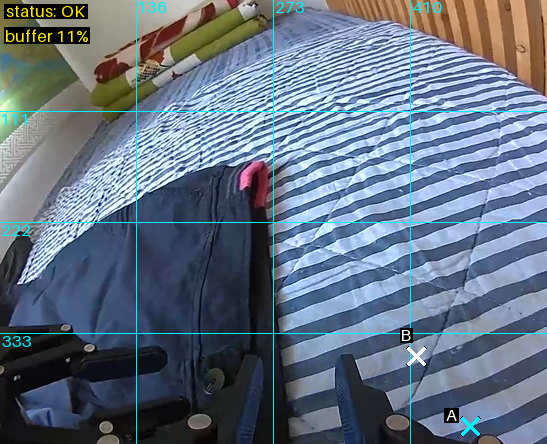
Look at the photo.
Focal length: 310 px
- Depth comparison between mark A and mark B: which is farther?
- Mark B
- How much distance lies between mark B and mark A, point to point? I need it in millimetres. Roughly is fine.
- About 44 millimeters
